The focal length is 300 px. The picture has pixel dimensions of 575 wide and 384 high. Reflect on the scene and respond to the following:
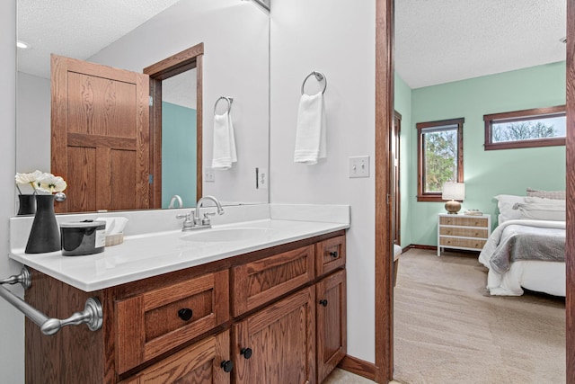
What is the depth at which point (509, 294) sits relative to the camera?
2.76 metres

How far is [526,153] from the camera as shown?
4262mm

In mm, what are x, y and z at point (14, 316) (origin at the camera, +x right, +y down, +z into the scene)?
(-914, 416, 1011)

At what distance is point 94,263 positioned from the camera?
0.80 metres

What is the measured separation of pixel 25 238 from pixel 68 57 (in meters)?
0.66

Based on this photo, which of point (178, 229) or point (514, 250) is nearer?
point (178, 229)

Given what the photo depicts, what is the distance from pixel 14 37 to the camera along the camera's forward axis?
101 centimetres

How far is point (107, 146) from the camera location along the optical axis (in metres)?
1.19

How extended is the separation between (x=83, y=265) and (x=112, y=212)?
0.48m

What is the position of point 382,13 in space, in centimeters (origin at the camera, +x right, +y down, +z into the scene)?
(48, -91, 154)

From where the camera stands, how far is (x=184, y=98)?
1.61 metres

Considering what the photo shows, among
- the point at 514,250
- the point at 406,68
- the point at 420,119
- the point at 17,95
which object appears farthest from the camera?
the point at 420,119

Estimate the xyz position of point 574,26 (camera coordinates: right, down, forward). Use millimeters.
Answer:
(1162, -669, 1220)

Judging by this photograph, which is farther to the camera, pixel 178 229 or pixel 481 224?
pixel 481 224

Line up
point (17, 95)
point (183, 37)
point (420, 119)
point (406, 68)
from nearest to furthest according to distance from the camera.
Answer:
point (17, 95) < point (183, 37) < point (406, 68) < point (420, 119)

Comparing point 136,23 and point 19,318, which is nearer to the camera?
point 19,318

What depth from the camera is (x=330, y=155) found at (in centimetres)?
175

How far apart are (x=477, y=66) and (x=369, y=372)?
4.36 m

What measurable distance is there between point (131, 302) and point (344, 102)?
1416 mm

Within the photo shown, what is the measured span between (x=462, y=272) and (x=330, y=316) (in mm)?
2874

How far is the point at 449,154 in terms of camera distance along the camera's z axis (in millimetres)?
4910

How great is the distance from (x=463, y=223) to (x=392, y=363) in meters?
3.50

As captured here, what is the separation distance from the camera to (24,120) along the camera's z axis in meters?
1.03
